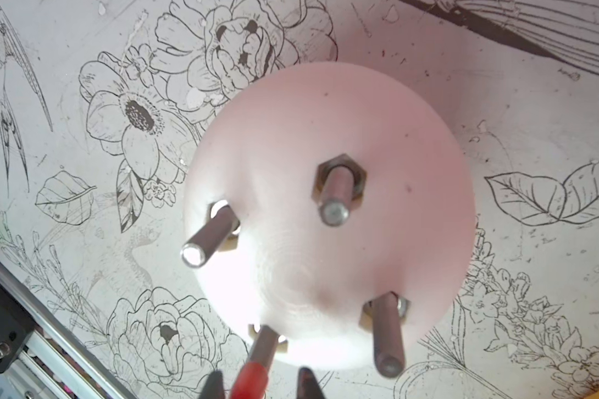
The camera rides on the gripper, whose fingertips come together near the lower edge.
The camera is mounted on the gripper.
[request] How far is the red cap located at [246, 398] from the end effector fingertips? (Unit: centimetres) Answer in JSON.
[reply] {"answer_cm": 0.4}
